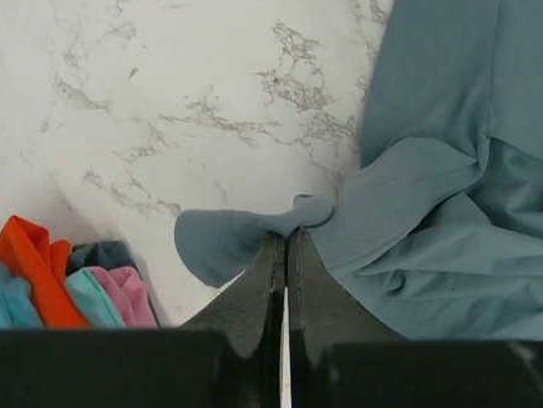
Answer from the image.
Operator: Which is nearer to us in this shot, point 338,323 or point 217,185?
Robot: point 338,323
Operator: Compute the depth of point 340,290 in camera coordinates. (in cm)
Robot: 9.7
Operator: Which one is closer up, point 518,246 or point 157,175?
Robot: point 518,246
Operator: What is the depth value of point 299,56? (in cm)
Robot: 44.7
